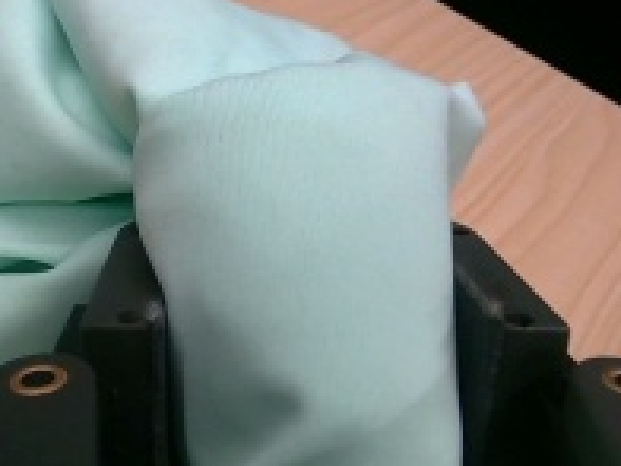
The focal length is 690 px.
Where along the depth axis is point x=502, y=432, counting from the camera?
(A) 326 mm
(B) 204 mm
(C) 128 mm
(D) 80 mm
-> (D)
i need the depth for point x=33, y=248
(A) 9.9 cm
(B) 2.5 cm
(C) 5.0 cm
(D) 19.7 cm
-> (A)
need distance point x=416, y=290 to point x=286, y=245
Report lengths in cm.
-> 1.6 cm
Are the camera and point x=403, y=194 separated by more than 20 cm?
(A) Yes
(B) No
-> (B)
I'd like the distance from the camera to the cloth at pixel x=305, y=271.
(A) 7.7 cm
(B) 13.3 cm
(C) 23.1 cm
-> (A)
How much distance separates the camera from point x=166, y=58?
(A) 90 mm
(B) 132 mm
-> (A)
